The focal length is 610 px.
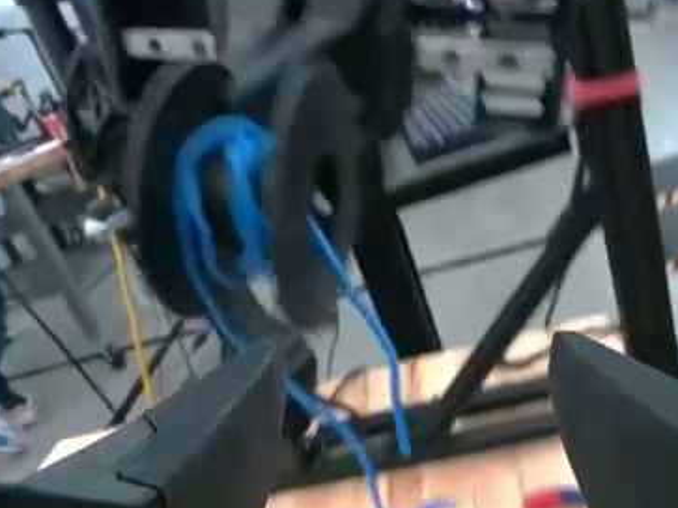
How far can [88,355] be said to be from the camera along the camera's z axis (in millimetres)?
2910

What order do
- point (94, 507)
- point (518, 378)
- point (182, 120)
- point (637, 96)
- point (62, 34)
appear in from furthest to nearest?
point (62, 34) > point (518, 378) > point (637, 96) > point (182, 120) > point (94, 507)

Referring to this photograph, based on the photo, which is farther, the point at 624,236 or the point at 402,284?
the point at 402,284

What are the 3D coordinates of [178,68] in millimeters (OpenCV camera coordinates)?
(-39, -45, 150)

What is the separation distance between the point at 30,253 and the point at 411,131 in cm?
258.9

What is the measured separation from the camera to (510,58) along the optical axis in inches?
8.23

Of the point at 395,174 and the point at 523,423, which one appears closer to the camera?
the point at 523,423

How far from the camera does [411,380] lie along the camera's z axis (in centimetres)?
72.4

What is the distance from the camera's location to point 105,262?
3.29 meters

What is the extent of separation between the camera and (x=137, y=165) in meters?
0.14

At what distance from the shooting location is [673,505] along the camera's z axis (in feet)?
0.23

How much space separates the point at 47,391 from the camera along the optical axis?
9.289ft

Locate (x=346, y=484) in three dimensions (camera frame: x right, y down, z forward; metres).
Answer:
(0.008, 0.232, 0.606)

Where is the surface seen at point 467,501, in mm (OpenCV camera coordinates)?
(116, 222, 535)

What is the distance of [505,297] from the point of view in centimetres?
218.7

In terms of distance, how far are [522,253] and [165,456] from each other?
2.52 metres

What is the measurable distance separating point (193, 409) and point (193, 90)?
0.319 feet

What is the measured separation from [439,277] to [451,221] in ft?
1.83

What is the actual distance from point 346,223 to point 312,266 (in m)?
0.02

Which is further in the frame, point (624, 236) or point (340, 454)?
point (340, 454)

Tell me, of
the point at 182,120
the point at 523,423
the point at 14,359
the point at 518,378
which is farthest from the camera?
the point at 14,359

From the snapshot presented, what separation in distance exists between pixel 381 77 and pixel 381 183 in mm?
727

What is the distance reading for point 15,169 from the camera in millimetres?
2598
